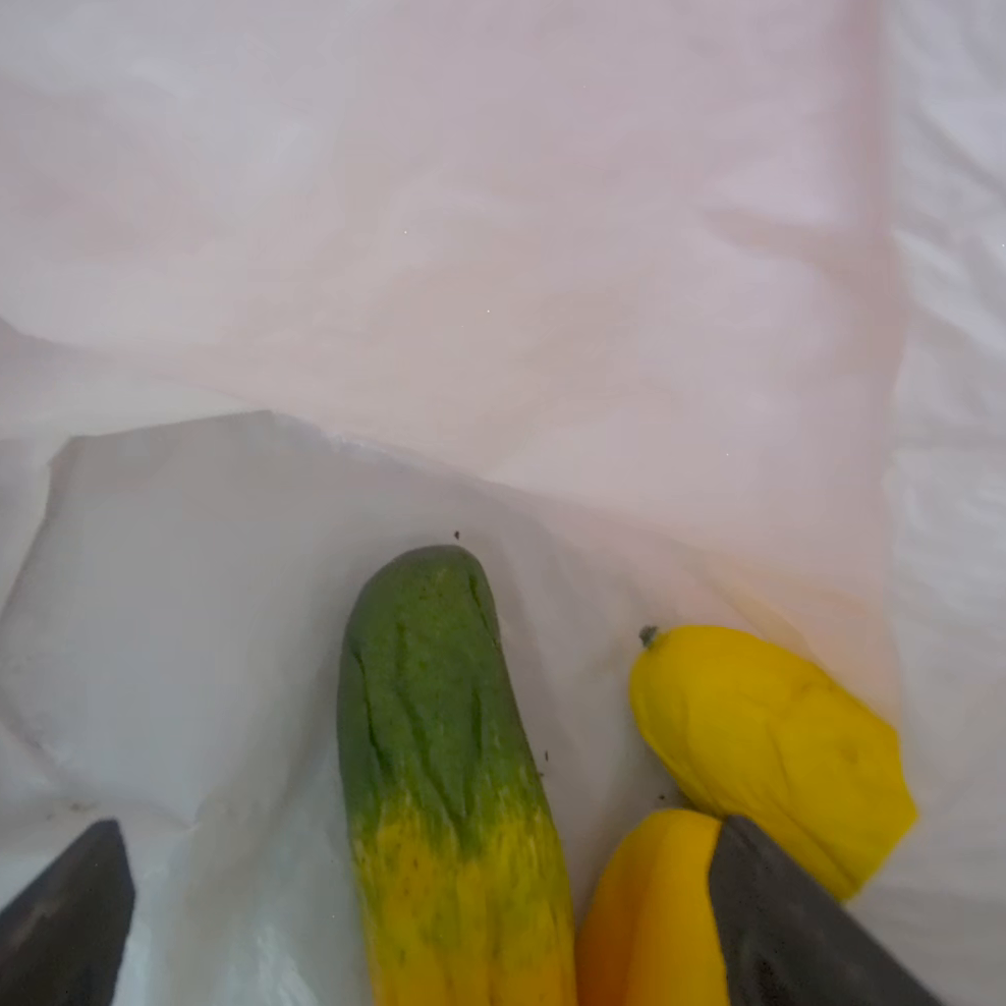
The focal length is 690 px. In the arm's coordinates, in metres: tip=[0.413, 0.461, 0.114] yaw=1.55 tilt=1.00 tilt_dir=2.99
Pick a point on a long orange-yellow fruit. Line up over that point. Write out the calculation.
Long orange-yellow fruit: at (454, 843)
Where the gripper would land: (345, 867)
Offset right in the picture ≈ 0.022 m
Offset up in the picture ≈ 0.004 m
Picture right, in the arm's axes = (cos(yaw), sin(yaw)) = (cos(1.55), sin(1.55)) = (0.021, 1.000)
Picture up, in the arm's axes = (-sin(yaw), cos(yaw)) = (-1.000, 0.021)
Move = offset right × picture right + offset up × picture up = 0.022 × (0.021, 1.000) + 0.004 × (-1.000, 0.021) = (-0.004, 0.022) m
Goal = tip + move = (0.413, 0.461) + (-0.004, 0.022) = (0.409, 0.483) m
Distance to move = √((-0.004)² + 0.022²) = 0.022 m
Already lined up (within 0.02 m)? 0.022 ≥ 0.02, so no
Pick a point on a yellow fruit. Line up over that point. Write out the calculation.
Yellow fruit: at (773, 749)
Where the gripper would land: (345, 867)
Offset right in the picture ≈ 0.106 m
Offset up in the picture ≈ 0.024 m
Picture right, in the arm's axes = (cos(yaw), sin(yaw)) = (cos(1.55), sin(1.55)) = (0.021, 1.000)
Picture up, in the arm's axes = (-sin(yaw), cos(yaw)) = (-1.000, 0.021)
Move = offset right × picture right + offset up × picture up = 0.106 × (0.021, 1.000) + 0.024 × (-1.000, 0.021) = (-0.022, 0.107) m
Goal = tip + move = (0.413, 0.461) + (-0.022, 0.107) = (0.391, 0.568) m
Distance to move = √((-0.022)² + 0.107²) = 0.109 m
Already lined up (within 0.02 m)? 0.109 ≥ 0.02, so no
